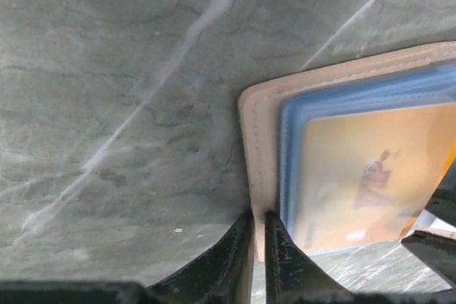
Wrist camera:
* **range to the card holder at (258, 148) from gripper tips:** 4.1 cm.
